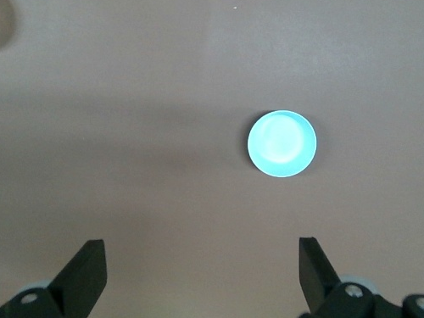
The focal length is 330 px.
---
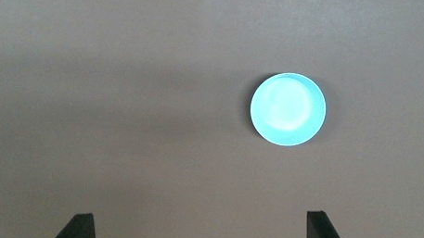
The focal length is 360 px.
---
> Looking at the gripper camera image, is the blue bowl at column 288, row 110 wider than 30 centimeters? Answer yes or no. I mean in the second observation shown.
no
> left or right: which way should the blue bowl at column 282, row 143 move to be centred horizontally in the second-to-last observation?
left
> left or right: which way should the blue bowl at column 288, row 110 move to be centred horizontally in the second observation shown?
left
